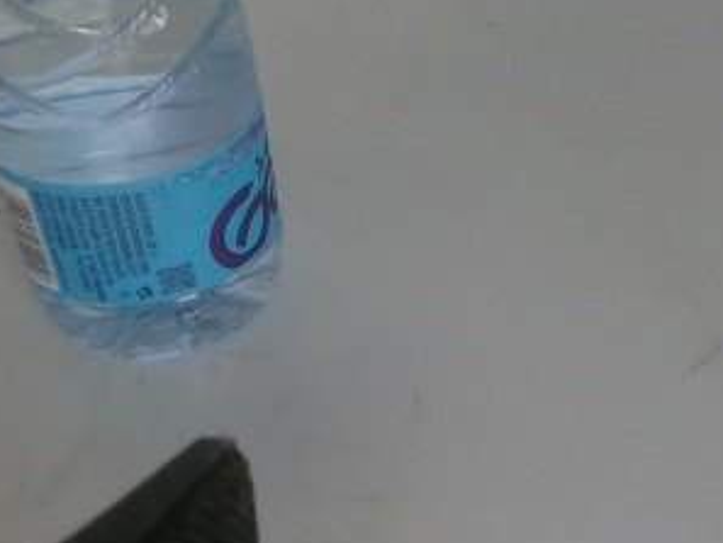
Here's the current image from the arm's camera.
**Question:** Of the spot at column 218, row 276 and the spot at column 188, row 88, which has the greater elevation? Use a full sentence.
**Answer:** The one that's higher is the spot at column 188, row 88.

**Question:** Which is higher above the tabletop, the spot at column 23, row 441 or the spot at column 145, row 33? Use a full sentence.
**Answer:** The one that's higher is the spot at column 145, row 33.

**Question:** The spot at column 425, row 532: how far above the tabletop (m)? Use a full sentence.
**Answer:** Measured up from the tabletop, the spot at column 425, row 532 is at 0.000 m.

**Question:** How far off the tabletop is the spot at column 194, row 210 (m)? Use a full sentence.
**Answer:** Measured up from the tabletop, the spot at column 194, row 210 is at 0.051 m.

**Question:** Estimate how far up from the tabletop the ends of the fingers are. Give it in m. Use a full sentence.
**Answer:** The fingertips are 0.121 m off the tabletop.

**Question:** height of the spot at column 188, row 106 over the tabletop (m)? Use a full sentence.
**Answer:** The spot at column 188, row 106 is 0.078 m above the tabletop.

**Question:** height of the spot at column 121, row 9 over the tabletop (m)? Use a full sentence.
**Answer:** The spot at column 121, row 9 is 0.103 m above the tabletop.

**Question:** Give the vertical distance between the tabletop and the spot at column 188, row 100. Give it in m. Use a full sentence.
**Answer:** Relative to the tabletop, the height of the spot at column 188, row 100 is 0.079 m.

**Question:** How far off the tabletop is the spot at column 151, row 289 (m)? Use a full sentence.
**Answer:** Relative to the tabletop, the height of the spot at column 151, row 289 is 0.031 m.

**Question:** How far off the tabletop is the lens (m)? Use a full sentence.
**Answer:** The camera is 0.222 m above the tabletop.

